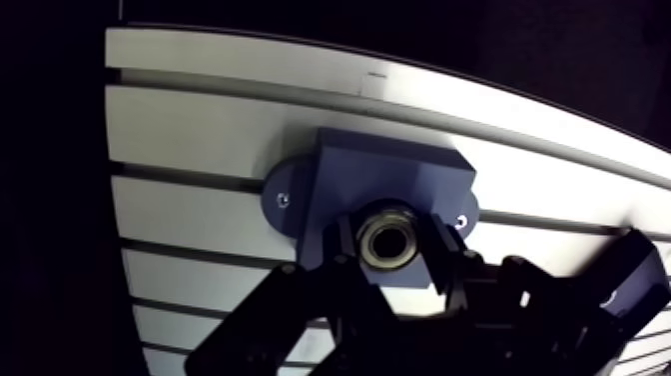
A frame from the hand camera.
1. In this photo, does pixel 151,192 lie less than 500 millimetres from the point the shot was taken from?
yes
2. how far is it pixel 373,154 to pixel 151,192
(Unit: millimeters)
about 119 millimetres
3. How far from the camera would you say pixel 230,306 is? (Unit: millimeters)
about 237 millimetres
4. Tell me the distance between the camera and pixel 373,154. (Unit: millimeters)
about 164 millimetres
5. How far is pixel 149,37 from me, looking through this camera? (Unit: millimeters)
about 153 millimetres
6. Give me the depth of pixel 516,108. (Unit: millimeters)
about 182 millimetres
